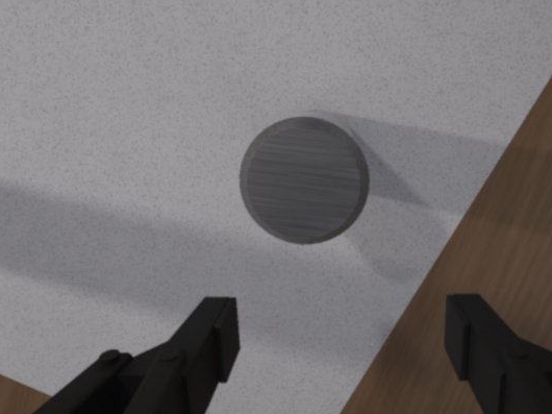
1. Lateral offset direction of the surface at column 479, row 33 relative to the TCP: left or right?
right
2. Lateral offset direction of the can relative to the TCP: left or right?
left
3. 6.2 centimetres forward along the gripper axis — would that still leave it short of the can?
Nope.
